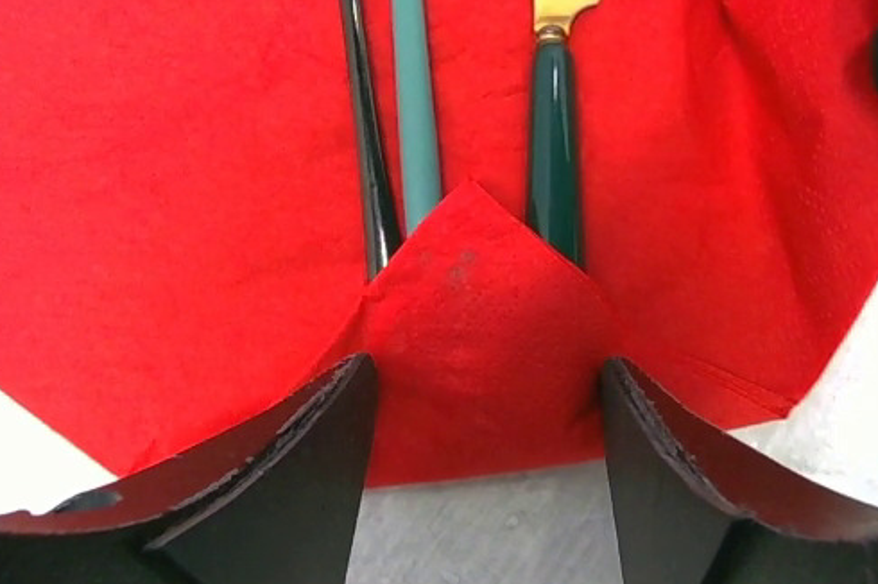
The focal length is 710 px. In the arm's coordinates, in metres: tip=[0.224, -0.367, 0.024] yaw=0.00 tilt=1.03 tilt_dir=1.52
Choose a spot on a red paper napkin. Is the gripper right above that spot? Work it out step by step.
Red paper napkin: pixel (153, 258)
Going straight down, the gripper lands at: (490, 370)
Gap right in the picture ≈ -0.074 m
Gap up in the picture ≈ 0.023 m
Picture right, in the arm's axes = (cos(yaw), sin(yaw)) = (cos(0.00), sin(0.00)) = (1.000, 0.000)
Picture up, in the arm's axes = (-sin(yaw), cos(yaw)) = (0.000, 1.000)
Move = gap right * picture right + gap up * picture up = -0.074 * (1.000, 0.000) + 0.023 * (0.000, 1.000) = (-0.074, 0.023) m
Target = tip + move = (0.224, -0.367) + (-0.074, 0.023) = (0.150, -0.344) m
Distance to move = sqrt((-0.074)^2 + 0.023^2) = 0.077 m
Lined up (within 0.02 m)? 0.077 >= 0.02, so no
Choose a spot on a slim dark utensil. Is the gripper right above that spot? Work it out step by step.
Slim dark utensil: pixel (380, 217)
Going straight down, the gripper lands at: (490, 370)
Gap right in the picture ≈ -0.024 m
Gap up in the picture ≈ 0.033 m
Picture right, in the arm's axes = (cos(yaw), sin(yaw)) = (cos(0.00), sin(0.00)) = (1.000, 0.000)
Picture up, in the arm's axes = (-sin(yaw), cos(yaw)) = (0.000, 1.000)
Move = gap right * picture right + gap up * picture up = -0.024 * (1.000, 0.000) + 0.033 * (0.000, 1.000) = (-0.024, 0.033) m
Target = tip + move = (0.224, -0.367) + (-0.024, 0.033) = (0.200, -0.334) m
Distance to move = sqrt((-0.024)^2 + 0.033^2) = 0.041 m
Lined up (within 0.02 m)? 0.041 >= 0.02, so no
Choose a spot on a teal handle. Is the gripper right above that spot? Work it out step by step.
Teal handle: pixel (556, 208)
Going straight down, the gripper lands at: (490, 370)
Gap right in the picture ≈ 0.014 m
Gap up in the picture ≈ 0.035 m
Picture right, in the arm's axes = (cos(yaw), sin(yaw)) = (cos(0.00), sin(0.00)) = (1.000, 0.000)
Picture up, in the arm's axes = (-sin(yaw), cos(yaw)) = (0.000, 1.000)
Move = gap right * picture right + gap up * picture up = 0.014 * (1.000, 0.000) + 0.035 * (0.000, 1.000) = (0.014, 0.035) m
Target = tip + move = (0.224, -0.367) + (0.014, 0.035) = (0.238, -0.332) m
Distance to move = sqrt(0.014^2 + 0.035^2) = 0.038 m
Lined up (within 0.02 m)? 0.038 >= 0.02, so no
